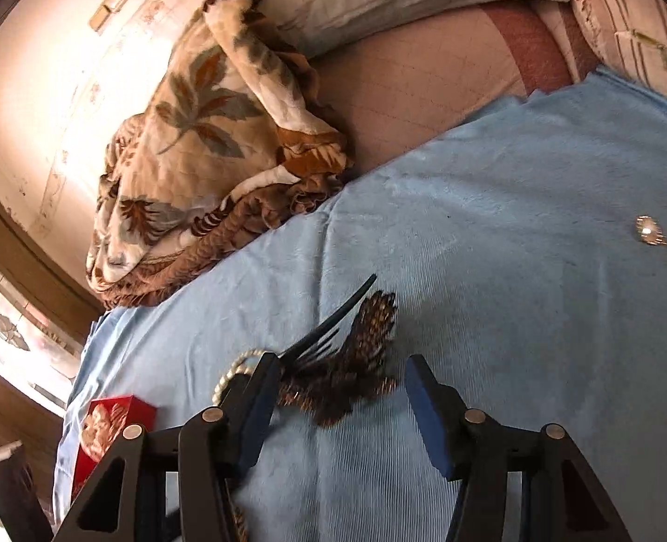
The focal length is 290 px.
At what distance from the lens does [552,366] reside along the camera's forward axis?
9.8cm

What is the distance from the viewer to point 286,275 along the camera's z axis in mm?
274

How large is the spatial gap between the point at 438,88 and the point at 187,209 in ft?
1.16

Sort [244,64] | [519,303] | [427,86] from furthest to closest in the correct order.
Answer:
[427,86], [244,64], [519,303]

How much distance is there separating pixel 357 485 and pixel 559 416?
0.342 feet

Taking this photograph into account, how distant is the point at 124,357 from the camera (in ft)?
1.41

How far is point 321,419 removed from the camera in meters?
0.14

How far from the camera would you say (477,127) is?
0.838 ft

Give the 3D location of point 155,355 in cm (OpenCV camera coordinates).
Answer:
(-26.1, 12.0, 34.6)

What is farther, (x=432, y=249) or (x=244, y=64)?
(x=244, y=64)

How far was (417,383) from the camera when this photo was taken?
0.10 meters

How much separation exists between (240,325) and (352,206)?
0.17 meters

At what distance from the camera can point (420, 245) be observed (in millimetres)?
198

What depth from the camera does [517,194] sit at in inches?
6.74

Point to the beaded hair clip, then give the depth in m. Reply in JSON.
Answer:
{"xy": [360, 349], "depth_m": 0.140}

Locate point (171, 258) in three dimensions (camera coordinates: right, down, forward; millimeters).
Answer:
(-266, -23, 417)

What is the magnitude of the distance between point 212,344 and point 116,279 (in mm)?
375

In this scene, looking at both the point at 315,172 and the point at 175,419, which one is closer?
the point at 175,419
